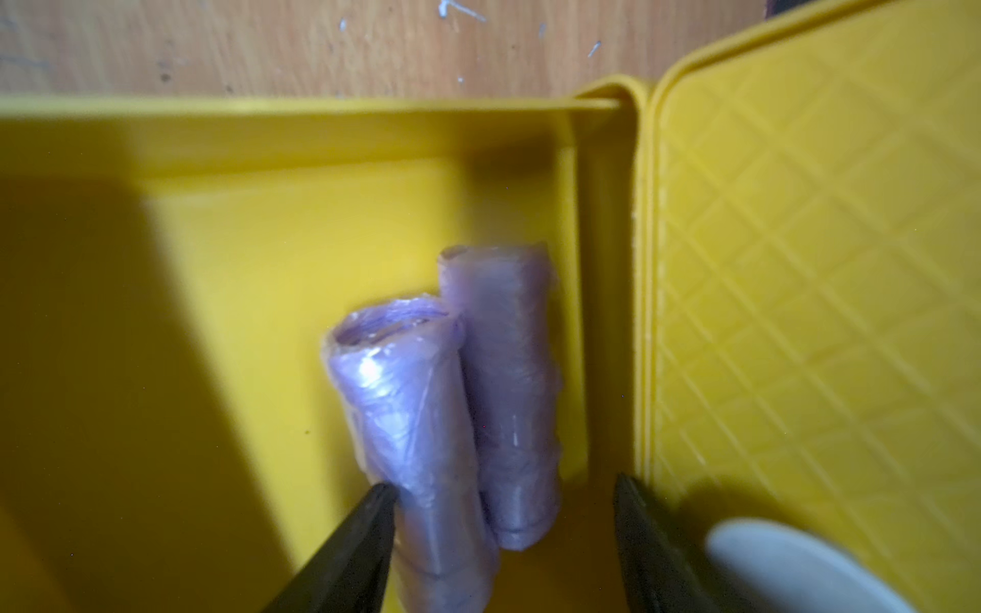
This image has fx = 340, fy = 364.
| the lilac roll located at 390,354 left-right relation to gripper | left |
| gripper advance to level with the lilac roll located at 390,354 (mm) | 8 |
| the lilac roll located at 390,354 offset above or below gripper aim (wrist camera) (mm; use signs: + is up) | 40 |
